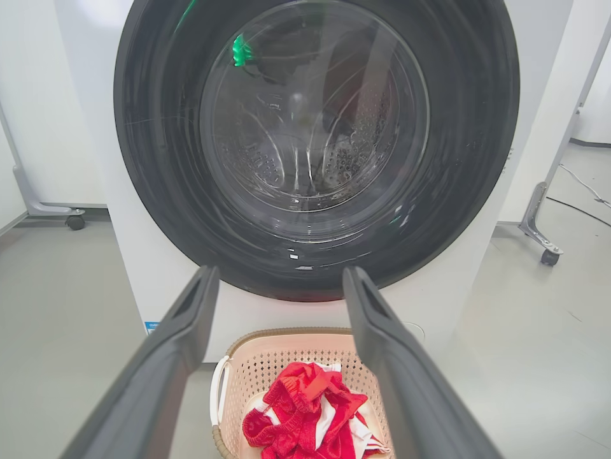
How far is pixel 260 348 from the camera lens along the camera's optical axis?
0.518 meters

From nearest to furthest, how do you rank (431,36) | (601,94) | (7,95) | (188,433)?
(431,36) < (188,433) < (7,95) < (601,94)

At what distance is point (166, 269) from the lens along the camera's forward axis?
483 mm

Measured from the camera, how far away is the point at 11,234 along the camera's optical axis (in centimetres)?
98.3

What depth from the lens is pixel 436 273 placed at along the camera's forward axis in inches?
20.47

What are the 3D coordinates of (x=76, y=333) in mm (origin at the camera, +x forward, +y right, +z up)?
(645, -511, -232)

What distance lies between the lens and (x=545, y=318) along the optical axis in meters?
0.809

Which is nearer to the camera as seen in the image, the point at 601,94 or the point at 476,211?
the point at 476,211

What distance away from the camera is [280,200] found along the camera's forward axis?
1.566 feet

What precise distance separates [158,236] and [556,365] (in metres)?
0.845

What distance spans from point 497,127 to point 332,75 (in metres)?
0.203

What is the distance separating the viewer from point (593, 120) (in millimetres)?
2627

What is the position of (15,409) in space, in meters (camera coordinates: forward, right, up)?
(0.486, -0.512, -0.318)

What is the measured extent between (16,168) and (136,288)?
860 millimetres

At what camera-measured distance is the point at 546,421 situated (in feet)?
1.826

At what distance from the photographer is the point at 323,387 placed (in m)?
0.397

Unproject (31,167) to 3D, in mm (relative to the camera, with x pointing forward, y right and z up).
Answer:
(986, -924, 212)

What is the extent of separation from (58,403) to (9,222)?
723 millimetres

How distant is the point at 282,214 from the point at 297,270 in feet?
0.306

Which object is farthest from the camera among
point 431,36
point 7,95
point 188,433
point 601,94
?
point 601,94

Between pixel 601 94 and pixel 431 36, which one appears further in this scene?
pixel 601 94

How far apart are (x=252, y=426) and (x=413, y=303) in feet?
1.075

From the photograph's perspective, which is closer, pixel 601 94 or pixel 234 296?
pixel 234 296
